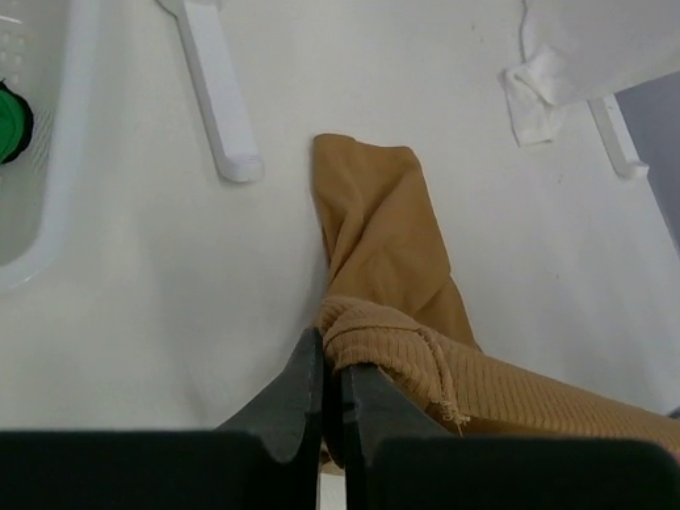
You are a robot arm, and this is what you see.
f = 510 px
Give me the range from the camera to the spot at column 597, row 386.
53.3 cm.
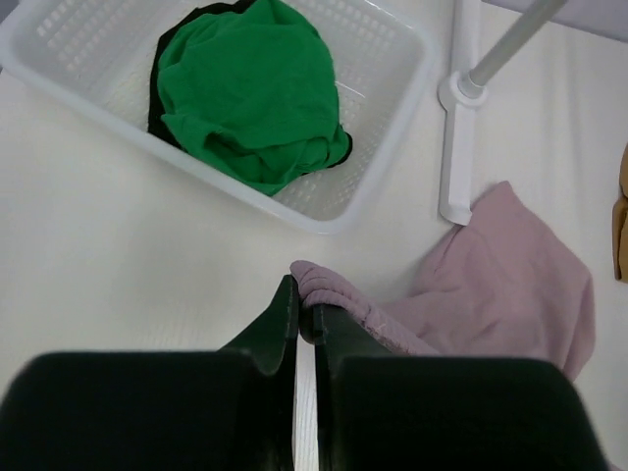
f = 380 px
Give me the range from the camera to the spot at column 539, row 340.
43.8 cm.
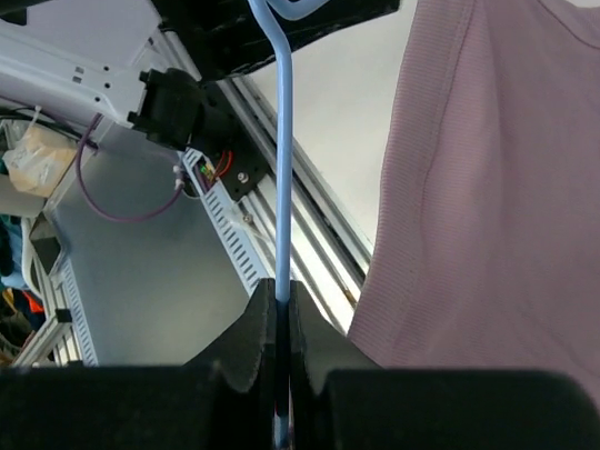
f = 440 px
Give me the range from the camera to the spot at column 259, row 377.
6.7 cm.
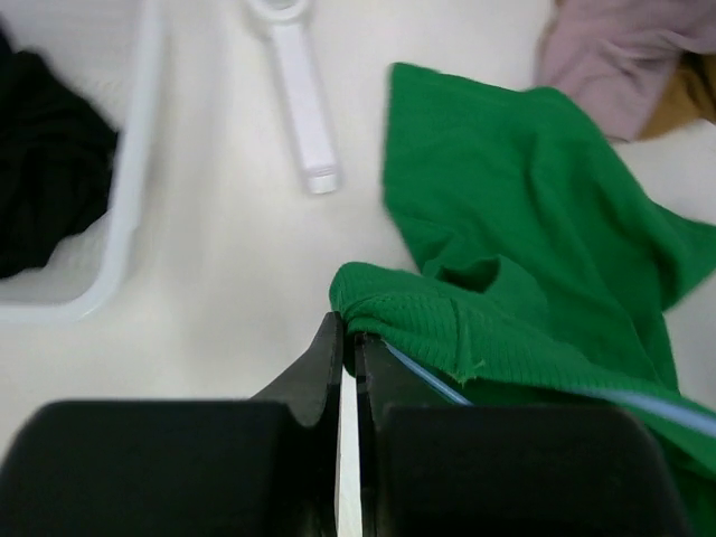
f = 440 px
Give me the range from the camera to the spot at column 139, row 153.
27.1 cm.
